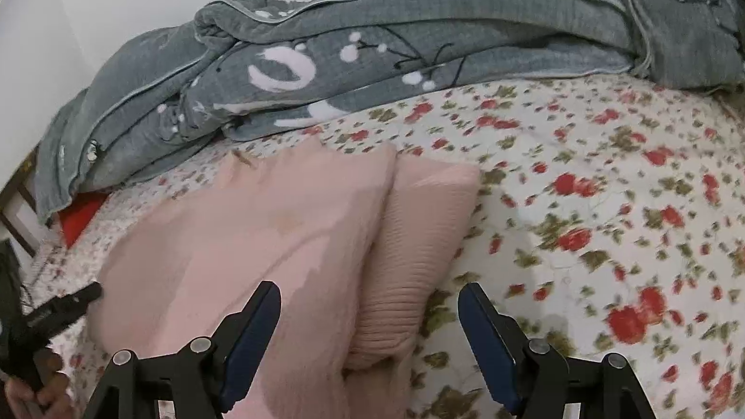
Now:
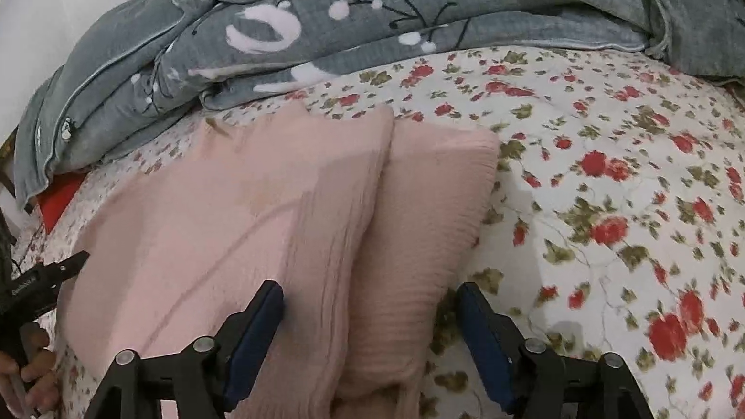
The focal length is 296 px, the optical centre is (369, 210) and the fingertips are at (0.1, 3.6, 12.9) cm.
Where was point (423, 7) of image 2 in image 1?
[423, 49]
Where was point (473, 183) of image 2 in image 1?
[457, 207]
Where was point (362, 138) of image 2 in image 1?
[369, 173]
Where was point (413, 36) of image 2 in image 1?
[415, 75]
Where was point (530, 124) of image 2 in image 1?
[512, 154]
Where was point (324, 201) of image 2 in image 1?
[337, 228]
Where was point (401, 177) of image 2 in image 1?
[401, 205]
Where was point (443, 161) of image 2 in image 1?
[433, 189]
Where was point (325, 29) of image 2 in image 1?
[338, 71]
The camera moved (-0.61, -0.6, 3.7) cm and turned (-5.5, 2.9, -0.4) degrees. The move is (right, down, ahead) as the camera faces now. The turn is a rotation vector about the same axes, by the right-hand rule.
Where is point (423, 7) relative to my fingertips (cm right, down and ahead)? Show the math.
Same point in image 1: (423, 49)
Lens distortion: too large to triangulate
Depth by eye ≈ 23.8 cm
Right of the camera ≈ 5.3 cm
Down from the camera ≈ -19.9 cm
Offset = (right, down, depth) − fingertips = (5.3, -19.9, 23.8) − (0.1, 3.6, 12.9) = (5.2, -23.5, 10.9) cm
Between the fingers? no
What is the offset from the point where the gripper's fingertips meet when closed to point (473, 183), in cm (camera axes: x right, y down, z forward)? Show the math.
Same point in image 1: (457, 207)
Lens distortion: small
Without the rotation = (457, 207) rotated by (5.5, -2.9, 0.4) degrees = (441, 179)
Shift in x = 441 − 473 = -32 px
Pixels from centre = 441 − 369 = 72 px
Depth = (focal length × move right − pixels from centre × move ahead) / shift = (296 × (-0.61) − 72 × 3.7) / (-32) = (-180.56 − 266.4) / (-32) = -446.96 / (-32) = 14.0 cm
Right of the camera ≈ 5.1 cm
Down from the camera ≈ -1.3 cm
Offset = (right, down, depth) − fingertips = (5.1, -1.3, 14.0) − (0.1, 3.6, 12.9) = (5.0, -4.9, 1.1) cm
Between the fingers? no
